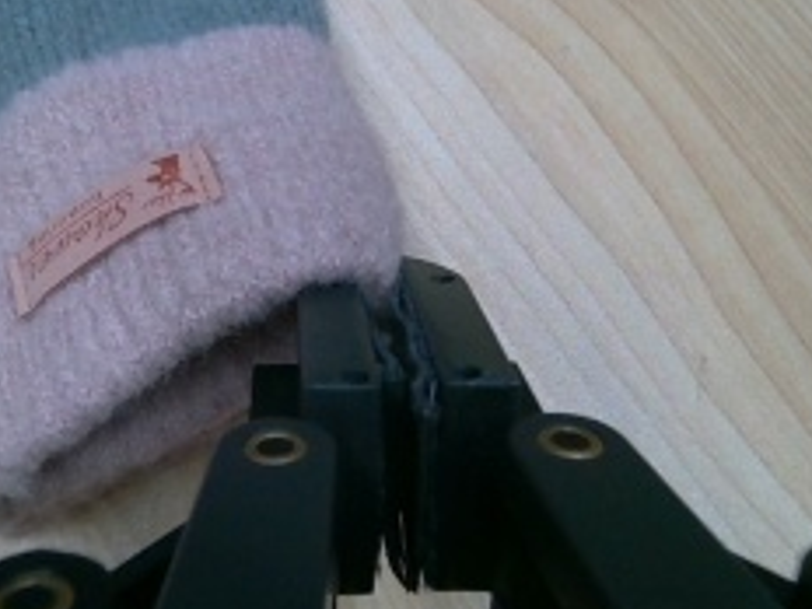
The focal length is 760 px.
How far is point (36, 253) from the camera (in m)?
0.099
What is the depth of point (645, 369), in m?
0.151
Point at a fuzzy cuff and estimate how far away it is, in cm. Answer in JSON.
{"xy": [96, 306], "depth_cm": 9.5}
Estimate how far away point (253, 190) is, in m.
0.098
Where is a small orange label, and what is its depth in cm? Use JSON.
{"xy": [113, 225], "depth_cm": 9.7}
